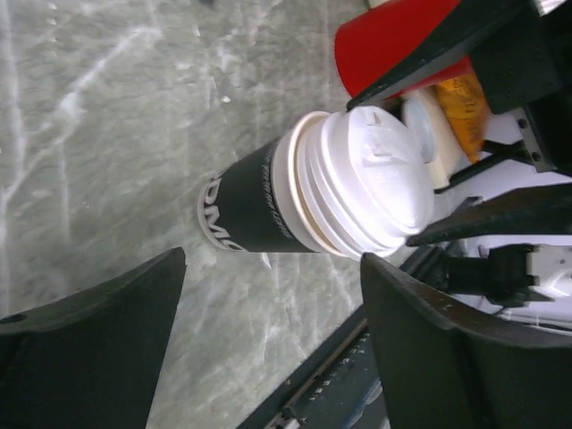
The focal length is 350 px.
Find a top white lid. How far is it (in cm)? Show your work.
Pixel: (376, 170)
Edges: (351, 111), (406, 234)
Size in the image = √((406 − 351)² + (234 − 111)²) = 135 px
Real size ≈ 6.9 cm
Depth = focal length × real size / size in the image = 350 × 6.9 / 135 = 17.9 cm
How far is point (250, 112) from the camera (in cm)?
31.4
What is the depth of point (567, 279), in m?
0.439
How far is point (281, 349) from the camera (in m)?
0.323
